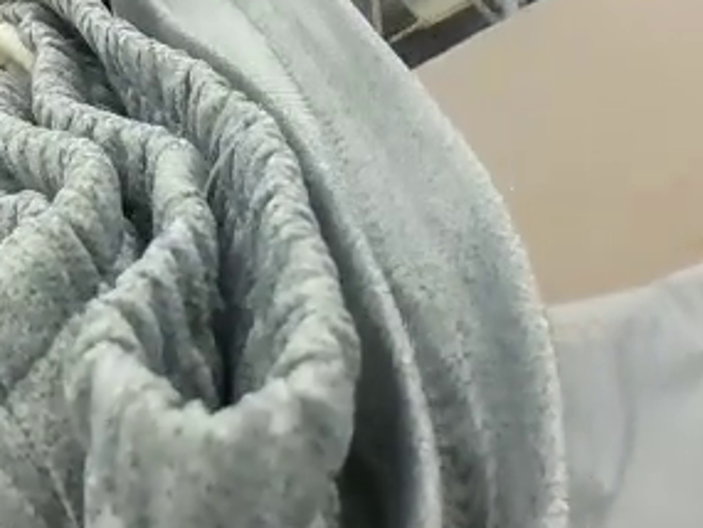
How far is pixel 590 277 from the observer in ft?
1.581

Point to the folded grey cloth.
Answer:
(235, 381)

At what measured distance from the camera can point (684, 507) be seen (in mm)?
354

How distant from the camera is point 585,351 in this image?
1.465 ft

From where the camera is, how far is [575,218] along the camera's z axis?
0.526 m

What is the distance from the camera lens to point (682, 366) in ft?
1.340

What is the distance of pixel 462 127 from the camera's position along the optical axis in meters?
0.662

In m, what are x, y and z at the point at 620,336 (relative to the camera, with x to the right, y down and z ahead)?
(0.137, 0.037, 0.443)

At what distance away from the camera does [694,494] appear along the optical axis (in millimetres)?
355

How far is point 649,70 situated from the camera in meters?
0.605
